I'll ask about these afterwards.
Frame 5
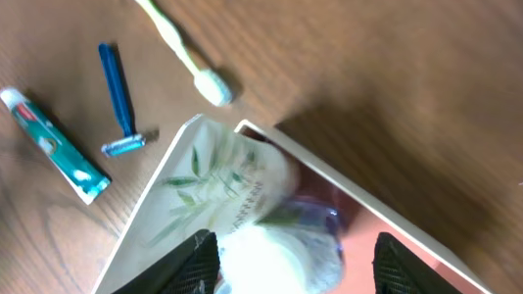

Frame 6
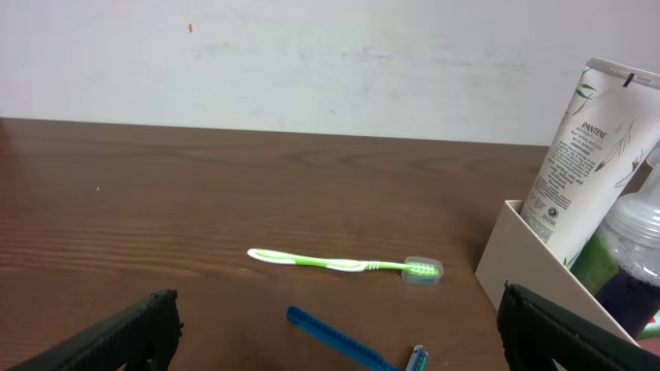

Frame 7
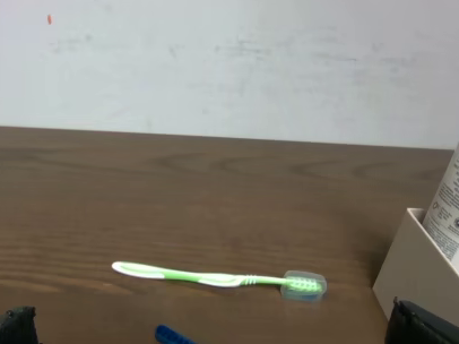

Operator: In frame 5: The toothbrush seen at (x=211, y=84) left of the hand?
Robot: Yes
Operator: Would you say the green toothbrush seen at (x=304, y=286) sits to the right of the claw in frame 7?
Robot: Yes
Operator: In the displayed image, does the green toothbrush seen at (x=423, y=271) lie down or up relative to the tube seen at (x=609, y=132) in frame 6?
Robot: down
